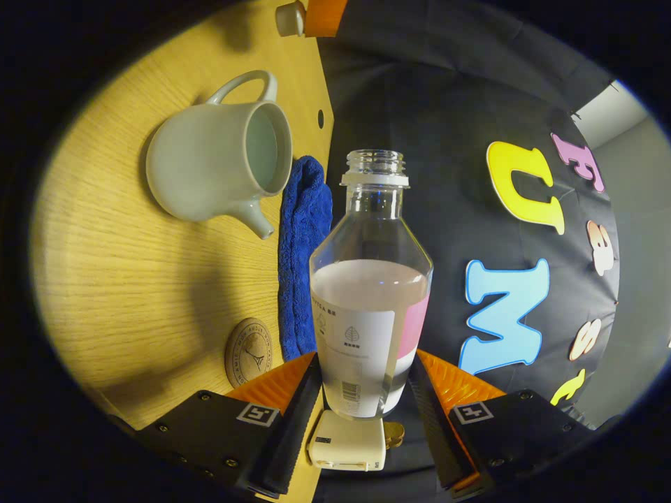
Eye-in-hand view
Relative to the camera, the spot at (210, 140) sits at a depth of 8.4 centimeters.
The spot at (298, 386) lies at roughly 9.0 centimeters from the camera.
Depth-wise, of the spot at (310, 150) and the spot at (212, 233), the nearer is the spot at (212, 233).
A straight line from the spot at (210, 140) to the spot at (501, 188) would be 71.5 centimeters long.
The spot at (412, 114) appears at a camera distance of 57.7 centimeters.
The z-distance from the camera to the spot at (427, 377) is 8.8 centimeters.
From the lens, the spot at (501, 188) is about 50.9 centimeters away.
